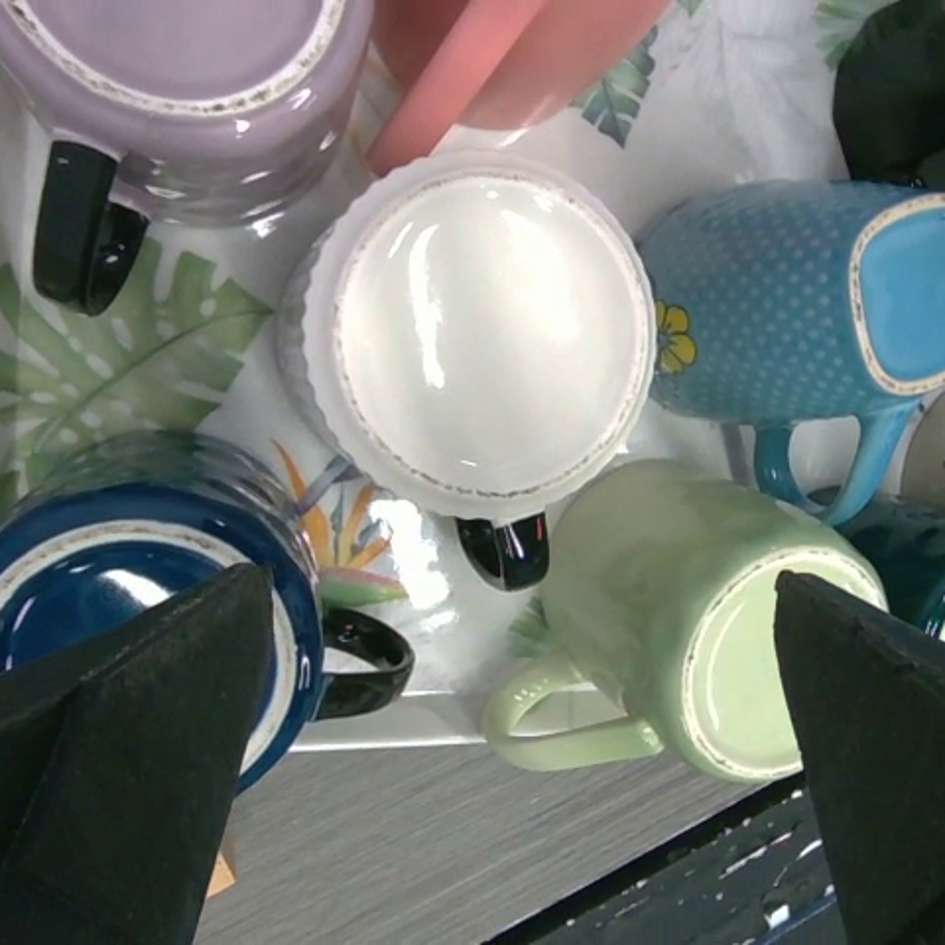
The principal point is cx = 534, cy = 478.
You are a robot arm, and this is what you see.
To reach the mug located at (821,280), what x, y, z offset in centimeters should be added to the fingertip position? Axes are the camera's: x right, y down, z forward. 7.7, -6.9, 6.9
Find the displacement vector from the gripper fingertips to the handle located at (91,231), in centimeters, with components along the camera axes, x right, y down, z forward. -9.8, -7.4, 4.2
